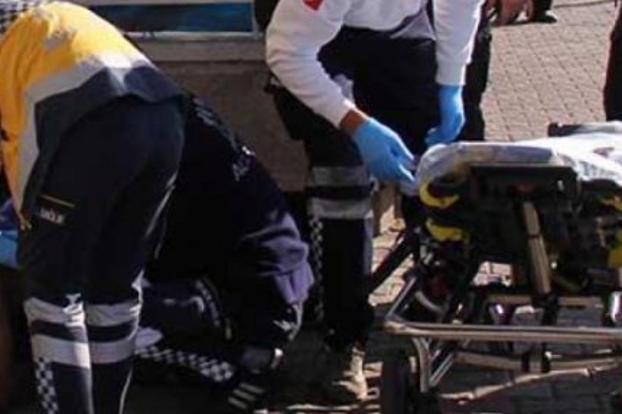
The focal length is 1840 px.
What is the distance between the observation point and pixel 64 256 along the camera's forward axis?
4.92 m

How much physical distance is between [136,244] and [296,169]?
6.83 feet

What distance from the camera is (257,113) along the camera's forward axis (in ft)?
23.2

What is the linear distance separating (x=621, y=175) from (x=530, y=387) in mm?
1504

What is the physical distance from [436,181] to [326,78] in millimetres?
851

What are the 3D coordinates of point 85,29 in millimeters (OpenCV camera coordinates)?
(-614, -484, 5030)

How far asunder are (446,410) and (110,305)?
3.85 ft

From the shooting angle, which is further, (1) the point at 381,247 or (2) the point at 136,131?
(1) the point at 381,247

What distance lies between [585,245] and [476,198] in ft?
1.12

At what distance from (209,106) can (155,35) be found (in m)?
0.40

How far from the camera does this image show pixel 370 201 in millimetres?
5815

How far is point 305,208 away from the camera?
6926 mm

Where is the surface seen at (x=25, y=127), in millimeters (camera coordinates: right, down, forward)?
(-776, -216, 5017)

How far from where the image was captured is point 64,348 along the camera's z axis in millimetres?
4966

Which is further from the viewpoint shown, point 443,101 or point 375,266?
point 375,266

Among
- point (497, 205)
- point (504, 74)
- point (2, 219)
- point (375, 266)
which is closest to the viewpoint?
point (497, 205)

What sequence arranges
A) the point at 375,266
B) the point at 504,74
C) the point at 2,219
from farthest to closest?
the point at 504,74 > the point at 375,266 > the point at 2,219

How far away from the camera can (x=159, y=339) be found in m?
5.69

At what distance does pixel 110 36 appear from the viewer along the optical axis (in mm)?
5072

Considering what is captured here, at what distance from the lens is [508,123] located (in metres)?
9.94

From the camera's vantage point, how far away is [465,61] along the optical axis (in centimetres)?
584

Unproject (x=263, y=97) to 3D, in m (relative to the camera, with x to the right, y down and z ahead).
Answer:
(-0.18, -0.42, 7.06)

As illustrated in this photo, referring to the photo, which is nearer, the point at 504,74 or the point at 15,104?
the point at 15,104
